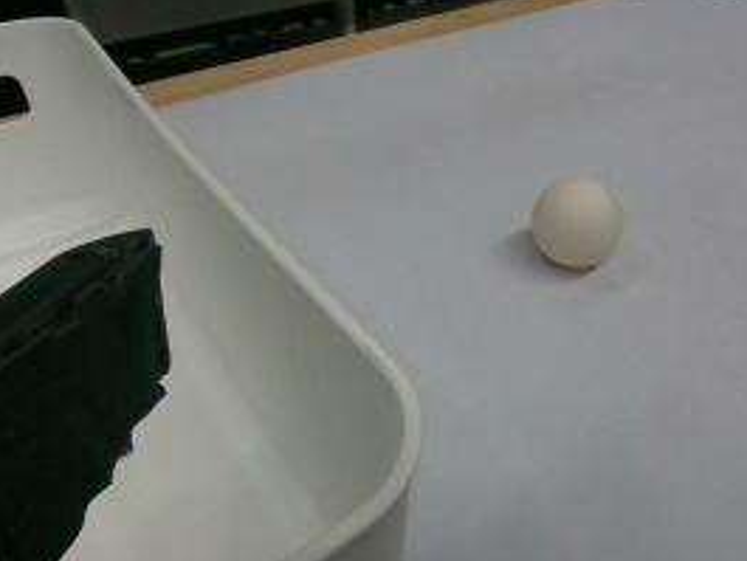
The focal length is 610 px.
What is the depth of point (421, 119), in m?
0.399
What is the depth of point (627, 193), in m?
0.331
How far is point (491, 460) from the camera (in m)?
0.201
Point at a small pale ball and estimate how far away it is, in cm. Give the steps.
Position in the image: (576, 207)
Edge pixels: (534, 222), (621, 222)
Size in pixels = 621 - 534 = 87 px
True size ≈ 3.7 cm
Depth = focal length × true size / size in pixels = 610 × 3.7 / 87 = 25.9 cm
